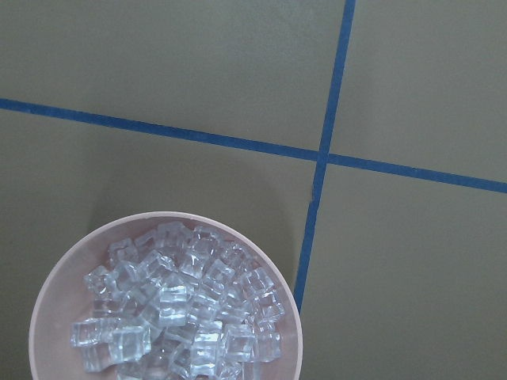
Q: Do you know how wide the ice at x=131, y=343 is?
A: 1.2 inches
